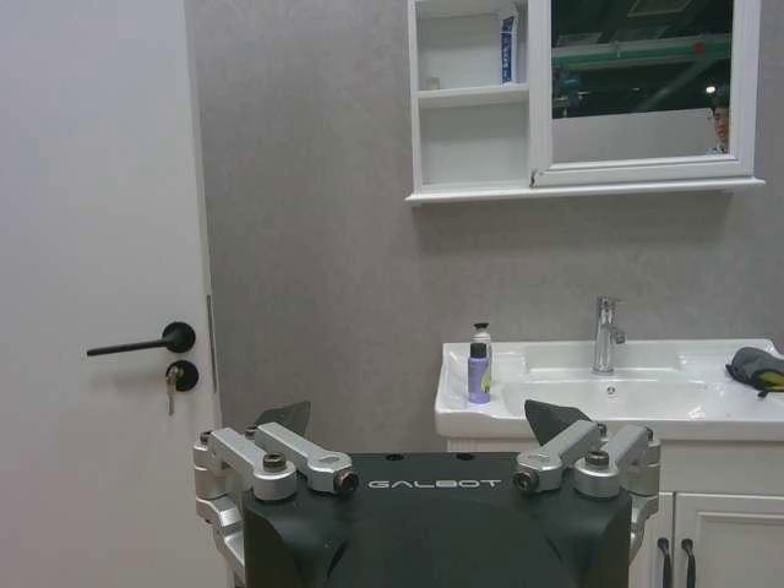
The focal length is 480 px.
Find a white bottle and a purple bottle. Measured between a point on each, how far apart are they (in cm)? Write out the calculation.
White bottle: pixel (480, 337), depth ≈ 110.3 cm
Purple bottle: pixel (478, 361), depth ≈ 98.3 cm
Gap in the image plane ≈ 4.8 cm
Depth gap = 110.3 − 98.3 = 12.0 cm
Total distance = √(gap in the image plane² + depth gap²) = √(4.8² + 12.0²) = 12.9 cm
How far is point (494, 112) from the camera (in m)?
1.215
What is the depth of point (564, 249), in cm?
123.7
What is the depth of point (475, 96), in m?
1.145
